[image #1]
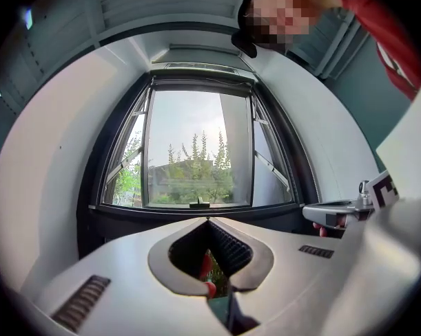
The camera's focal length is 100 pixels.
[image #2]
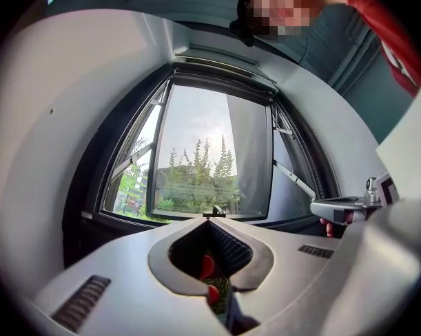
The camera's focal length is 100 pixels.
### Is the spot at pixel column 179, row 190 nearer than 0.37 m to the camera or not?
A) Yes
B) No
B) No

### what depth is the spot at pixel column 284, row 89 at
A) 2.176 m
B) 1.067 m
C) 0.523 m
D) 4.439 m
C) 0.523 m

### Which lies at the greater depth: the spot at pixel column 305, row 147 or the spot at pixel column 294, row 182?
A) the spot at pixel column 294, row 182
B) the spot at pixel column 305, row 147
A) the spot at pixel column 294, row 182

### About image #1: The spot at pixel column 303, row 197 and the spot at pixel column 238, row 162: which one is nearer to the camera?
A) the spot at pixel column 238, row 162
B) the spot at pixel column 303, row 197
B) the spot at pixel column 303, row 197

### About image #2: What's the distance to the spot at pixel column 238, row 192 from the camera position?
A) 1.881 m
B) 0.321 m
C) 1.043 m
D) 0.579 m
D) 0.579 m

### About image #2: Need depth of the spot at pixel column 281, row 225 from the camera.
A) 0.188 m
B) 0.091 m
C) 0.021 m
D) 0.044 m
A) 0.188 m

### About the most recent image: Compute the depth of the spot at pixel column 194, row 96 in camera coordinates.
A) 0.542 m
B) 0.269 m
A) 0.542 m

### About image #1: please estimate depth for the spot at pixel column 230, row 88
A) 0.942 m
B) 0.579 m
B) 0.579 m

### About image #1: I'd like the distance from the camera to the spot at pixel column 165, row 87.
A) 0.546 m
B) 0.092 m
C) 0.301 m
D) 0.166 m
A) 0.546 m

